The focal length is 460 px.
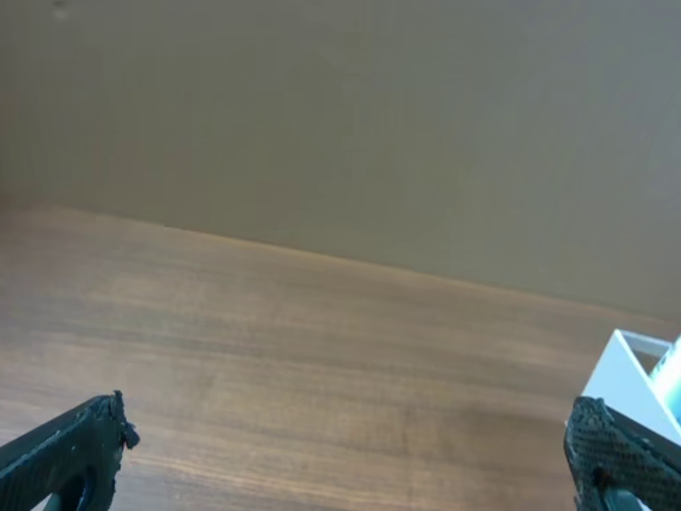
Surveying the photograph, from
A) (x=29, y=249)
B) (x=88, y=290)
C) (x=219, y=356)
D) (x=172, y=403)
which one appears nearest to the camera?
(x=172, y=403)

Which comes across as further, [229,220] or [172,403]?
[229,220]

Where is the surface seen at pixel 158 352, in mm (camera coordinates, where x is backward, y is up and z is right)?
(-403, -85, -159)

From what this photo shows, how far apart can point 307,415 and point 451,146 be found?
1.214ft

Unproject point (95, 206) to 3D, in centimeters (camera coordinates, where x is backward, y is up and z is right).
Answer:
(-63.0, 6.7, -33.4)

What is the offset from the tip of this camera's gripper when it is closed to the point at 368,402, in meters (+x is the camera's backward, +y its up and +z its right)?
(-0.298, -0.092, 0.023)

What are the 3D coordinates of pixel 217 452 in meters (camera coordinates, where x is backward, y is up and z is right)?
(-0.321, -0.137, -0.086)

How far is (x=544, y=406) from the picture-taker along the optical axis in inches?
16.91

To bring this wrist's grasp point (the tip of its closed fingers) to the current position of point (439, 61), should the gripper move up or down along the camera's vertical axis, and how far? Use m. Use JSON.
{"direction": "up", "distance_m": 0.256}

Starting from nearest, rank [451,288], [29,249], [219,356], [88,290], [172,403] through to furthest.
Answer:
1. [172,403]
2. [219,356]
3. [88,290]
4. [29,249]
5. [451,288]

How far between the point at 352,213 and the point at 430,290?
145 millimetres

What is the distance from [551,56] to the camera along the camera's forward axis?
516 millimetres

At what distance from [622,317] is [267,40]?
1.949 feet

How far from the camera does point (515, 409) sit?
0.42 m

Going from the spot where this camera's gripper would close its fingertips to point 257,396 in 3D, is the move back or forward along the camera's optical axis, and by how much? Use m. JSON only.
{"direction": "forward", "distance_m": 0.281}

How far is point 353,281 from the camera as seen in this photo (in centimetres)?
59.0

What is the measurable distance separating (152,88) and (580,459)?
0.60m

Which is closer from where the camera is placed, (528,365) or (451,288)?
(528,365)

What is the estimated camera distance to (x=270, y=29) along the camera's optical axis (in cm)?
52.2

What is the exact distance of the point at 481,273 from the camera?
64.7 cm

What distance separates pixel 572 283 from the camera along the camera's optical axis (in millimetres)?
647

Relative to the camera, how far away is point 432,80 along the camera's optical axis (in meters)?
0.54

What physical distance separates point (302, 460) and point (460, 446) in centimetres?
12.9

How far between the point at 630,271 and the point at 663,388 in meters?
0.38

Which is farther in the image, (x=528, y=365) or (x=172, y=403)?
(x=528, y=365)

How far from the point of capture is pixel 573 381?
47.5 centimetres

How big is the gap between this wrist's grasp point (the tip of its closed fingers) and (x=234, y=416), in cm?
28.5
